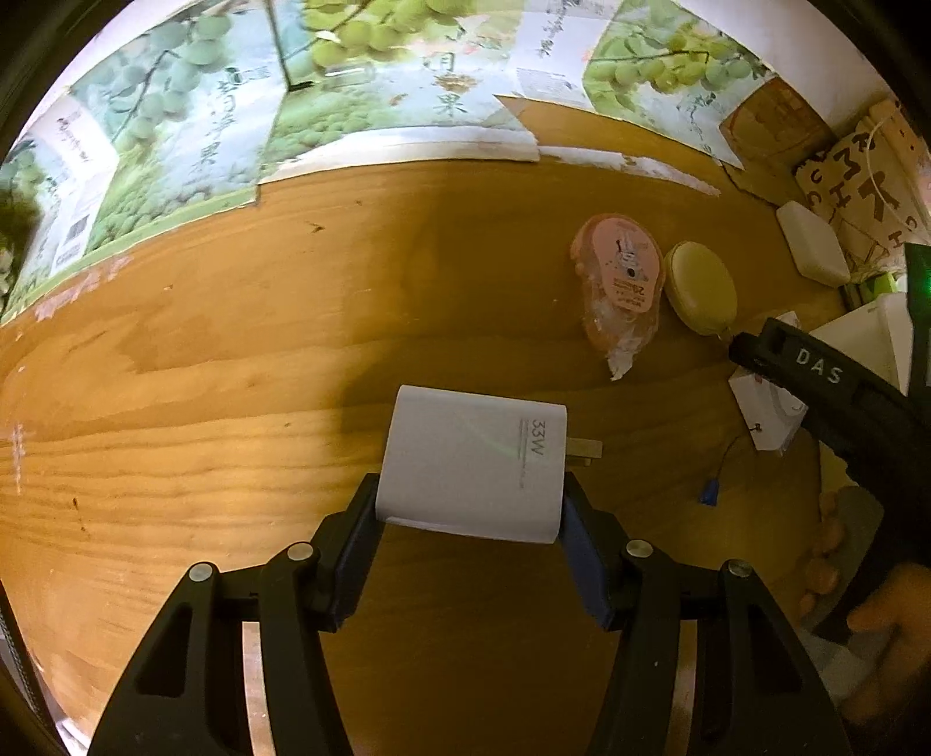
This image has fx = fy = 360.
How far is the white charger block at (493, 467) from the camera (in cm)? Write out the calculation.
Actual span: about 5.2 cm
Edge pixels: (385, 453), (563, 476)
Span in the image = sqrt((563 - 385)^2 + (476 - 453)^2) = 179 px
Distance = focal length * actual span / span in the image = 360 * 5.2 / 179 = 10.5 cm
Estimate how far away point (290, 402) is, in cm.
13.1
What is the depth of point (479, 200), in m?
0.156
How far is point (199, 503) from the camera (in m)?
0.118
